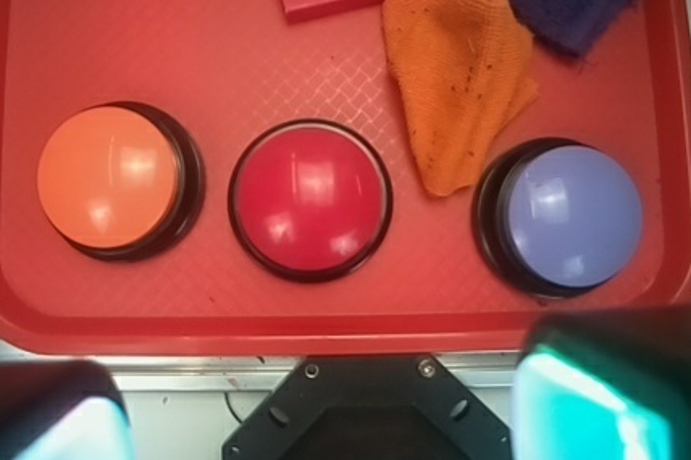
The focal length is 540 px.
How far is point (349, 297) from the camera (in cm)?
29.4
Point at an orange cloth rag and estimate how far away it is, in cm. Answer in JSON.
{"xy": [459, 50], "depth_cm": 25.6}
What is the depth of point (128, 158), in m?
0.264
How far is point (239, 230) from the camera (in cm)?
27.8
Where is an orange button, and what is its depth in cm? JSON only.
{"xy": [112, 179], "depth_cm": 26.3}
